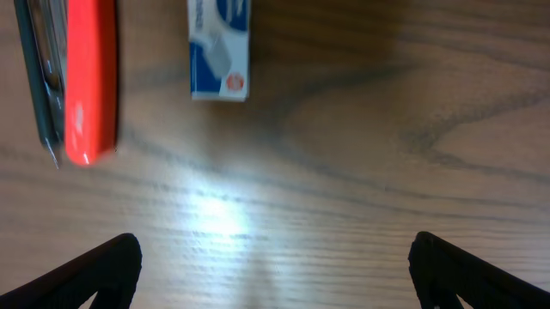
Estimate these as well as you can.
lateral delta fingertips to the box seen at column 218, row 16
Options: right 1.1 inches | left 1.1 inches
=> left 1.1 inches
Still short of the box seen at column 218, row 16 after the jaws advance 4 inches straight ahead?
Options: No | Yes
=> No
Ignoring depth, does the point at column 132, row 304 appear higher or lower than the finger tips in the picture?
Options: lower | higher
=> lower
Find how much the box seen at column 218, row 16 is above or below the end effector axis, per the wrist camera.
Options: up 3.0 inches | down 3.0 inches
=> up 3.0 inches
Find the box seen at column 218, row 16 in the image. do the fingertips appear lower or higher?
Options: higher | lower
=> lower
